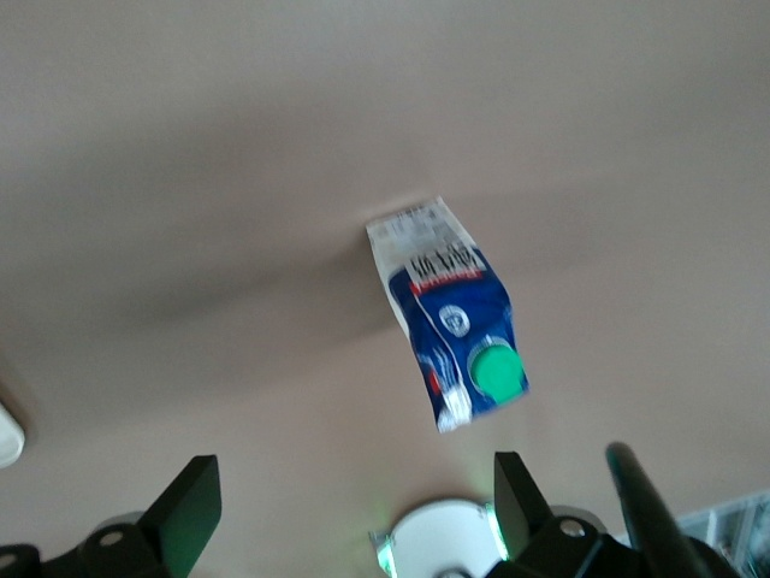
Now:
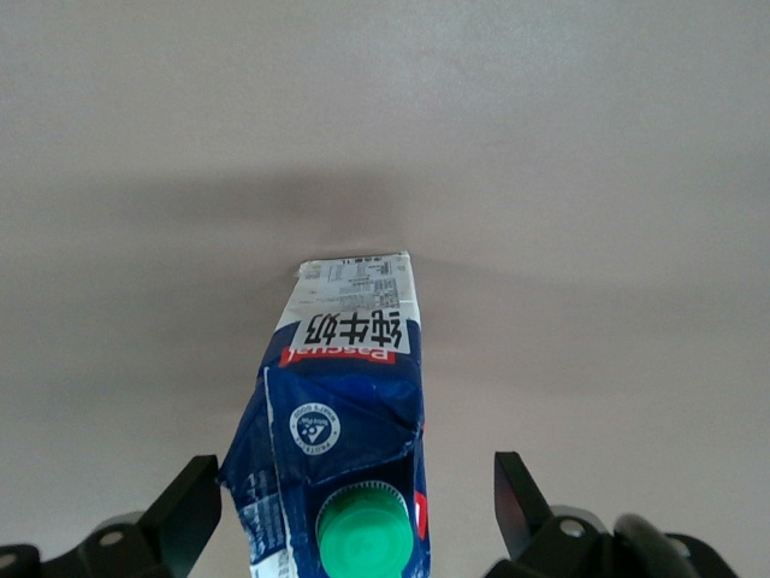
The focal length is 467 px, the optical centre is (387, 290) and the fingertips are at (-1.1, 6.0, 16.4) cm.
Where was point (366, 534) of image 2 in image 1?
[498, 366]
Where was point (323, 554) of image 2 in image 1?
[479, 381]
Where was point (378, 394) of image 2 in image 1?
[481, 294]
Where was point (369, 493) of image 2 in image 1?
[494, 345]
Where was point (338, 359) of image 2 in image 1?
[449, 282]
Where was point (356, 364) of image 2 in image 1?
[461, 282]
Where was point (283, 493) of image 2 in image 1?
[455, 356]
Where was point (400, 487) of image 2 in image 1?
[507, 338]
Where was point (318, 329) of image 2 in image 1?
[421, 267]
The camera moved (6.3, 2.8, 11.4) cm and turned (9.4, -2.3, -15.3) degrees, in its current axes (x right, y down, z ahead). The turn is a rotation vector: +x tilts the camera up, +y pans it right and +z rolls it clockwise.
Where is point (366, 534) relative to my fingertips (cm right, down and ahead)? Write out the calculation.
Same point in image 1: (498, 366)
Lens distortion: small
With the camera's turn undone = (498, 366) rotated by (-9.4, 2.3, 15.3) degrees = (488, 479)
Disparity in x = 488 - 366 = 122 px
Pixels from centre = 488 - 387 = 101 px
Depth = (focal length × move right - pixels from centre × move ahead) / disparity = (467 × 6.3 - 101 × 11.4) / 122 = (2942.1 - 1151.4) / 122 = 1790.7 / 122 = 14.7 cm
Right of the camera = (x - centre x) × depth / focal length = (366 - 387) × 14.7 / 467 = -0.7 cm
Down from the camera = (y - centre y) × depth / focal length = (534 - 290) × 14.7 / 467 = 7.7 cm
From the fingertips = (right, down, depth) - fingertips = (-0.7, 7.7, 14.7) - (-1.1, 6.0, 16.4) = (0.4, 1.7, -1.7) cm
Would closing now pinch that exact spot? maybe
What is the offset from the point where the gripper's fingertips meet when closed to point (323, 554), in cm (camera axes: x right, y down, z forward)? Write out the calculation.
Same point in image 1: (479, 381)
Lens distortion: small
With the camera's turn undone = (479, 381) rotated by (-9.4, 2.3, 15.3) degrees = (464, 490)
Disparity in x = 464 - 323 = 141 px
Pixels from centre = 464 - 387 = 77 px
Depth = (focal length × move right - pixels from centre × move ahead) / disparity = (467 × 6.3 - 77 × 11.4) / 141 = (2942.1 - 877.8) / 141 = 2064.3 / 141 = 14.6 cm
Right of the camera = (x - centre x) × depth / focal length = (323 - 387) × 14.6 / 467 = -2.0 cm
Down from the camera = (y - centre y) × depth / focal length = (554 - 290) × 14.6 / 467 = 8.3 cm
From the fingertips = (right, down, depth) - fingertips = (-2.0, 8.3, 14.6) - (-1.1, 6.0, 16.4) = (-0.9, 2.3, -1.8) cm
Would closing now pinch that exact spot? no
